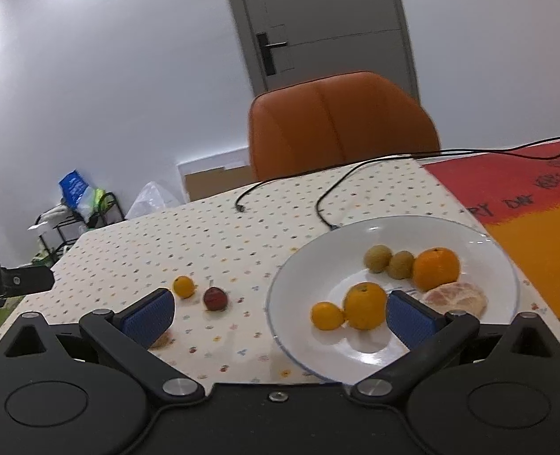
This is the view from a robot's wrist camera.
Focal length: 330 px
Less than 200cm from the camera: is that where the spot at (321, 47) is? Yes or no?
yes

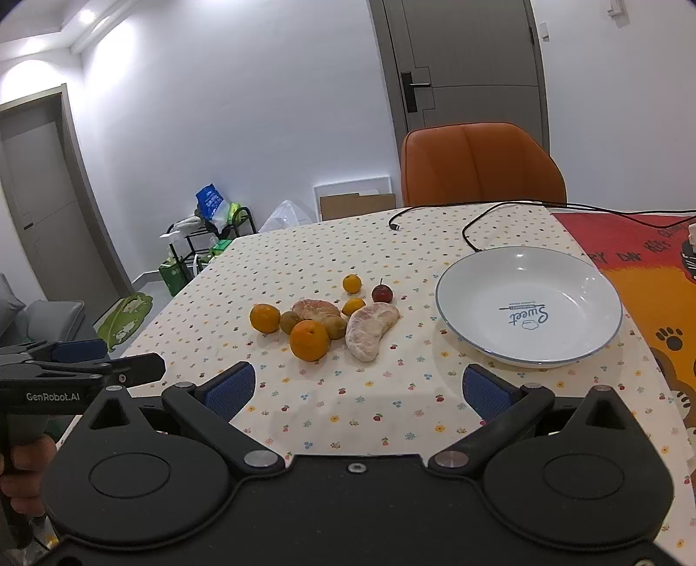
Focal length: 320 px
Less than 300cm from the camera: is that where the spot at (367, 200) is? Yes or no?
yes

